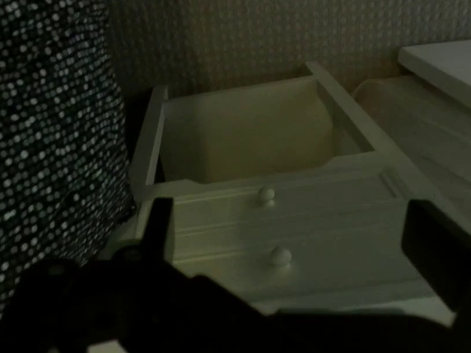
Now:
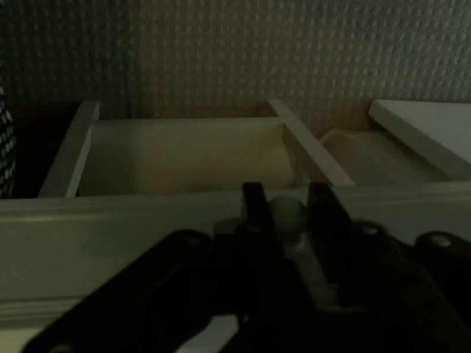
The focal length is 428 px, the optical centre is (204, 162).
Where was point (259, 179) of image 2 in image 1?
[302, 131]
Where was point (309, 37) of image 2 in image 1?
[333, 2]
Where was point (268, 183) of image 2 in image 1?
[312, 131]
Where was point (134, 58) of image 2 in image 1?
[190, 45]
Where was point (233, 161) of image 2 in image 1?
[279, 116]
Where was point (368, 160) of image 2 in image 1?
[395, 99]
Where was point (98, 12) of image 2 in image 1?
[158, 14]
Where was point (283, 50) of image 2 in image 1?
[312, 18]
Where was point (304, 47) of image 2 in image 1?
[330, 12]
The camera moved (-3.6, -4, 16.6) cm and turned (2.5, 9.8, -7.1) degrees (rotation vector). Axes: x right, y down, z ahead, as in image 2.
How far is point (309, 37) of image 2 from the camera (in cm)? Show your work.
Match in image 1: (333, 2)
Lens distortion: small
Corrected for the turn = (333, 2) rotated by (-2.5, -9.8, 7.1) degrees = (272, 40)
Shift in x = 272 - 309 = -37 px
Pixels from centre = 272 - 204 = 68 px
Depth = (focal length * move right - pixels from centre * move ahead) / shift = (428 * (-3.6) - 68 * 16.6) / (-37) = (-1540.8 - 1128.8) / (-37) = -2669.6 / (-37) = 72.2 cm
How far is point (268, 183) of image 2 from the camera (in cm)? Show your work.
Match in image 1: (312, 131)
Lens distortion: small
Corrected for the turn = (312, 131) rotated by (-2.5, -9.8, 7.1) degrees = (238, 159)
Shift in x = 238 - 268 = -30 px
Pixels from centre = 238 - 204 = 34 px
Depth = (focal length * move right - pixels from centre * move ahead) / shift = (428 * (-3.6) - 34 * 16.6) / (-30) = (-1540.8 - 564.4) / (-30) = -2105.2 / (-30) = 70.2 cm
